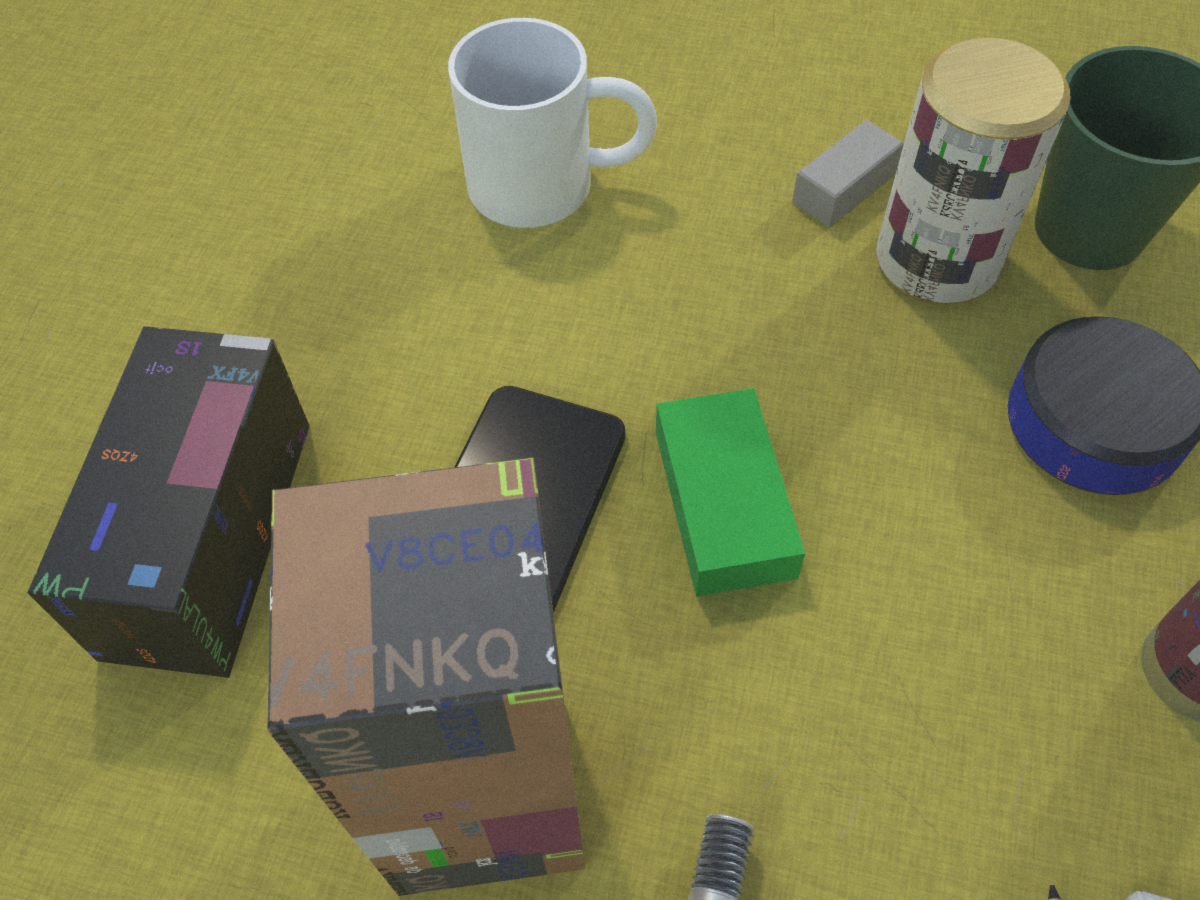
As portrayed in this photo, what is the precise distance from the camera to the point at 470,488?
0.324 metres

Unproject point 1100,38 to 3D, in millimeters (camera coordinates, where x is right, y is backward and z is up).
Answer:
(311, -721, 256)

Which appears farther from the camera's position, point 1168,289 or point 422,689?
point 1168,289

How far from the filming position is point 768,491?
52.2cm

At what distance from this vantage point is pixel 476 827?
0.388 meters

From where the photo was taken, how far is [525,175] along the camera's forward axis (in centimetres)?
61.2

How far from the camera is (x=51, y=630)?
0.520m

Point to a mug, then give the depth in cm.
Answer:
[537, 140], 59.3 cm

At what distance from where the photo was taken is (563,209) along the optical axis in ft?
2.107

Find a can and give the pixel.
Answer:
(1106, 405)

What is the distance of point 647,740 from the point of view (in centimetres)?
48.8

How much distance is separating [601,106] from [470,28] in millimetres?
111

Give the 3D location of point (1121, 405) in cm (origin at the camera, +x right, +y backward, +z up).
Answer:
(24.0, -53.2, 2.0)

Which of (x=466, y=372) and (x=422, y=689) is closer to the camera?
(x=422, y=689)

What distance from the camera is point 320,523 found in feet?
1.047

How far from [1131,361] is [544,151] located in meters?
0.306

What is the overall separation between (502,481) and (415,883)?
0.657 ft

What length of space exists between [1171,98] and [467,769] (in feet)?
1.640
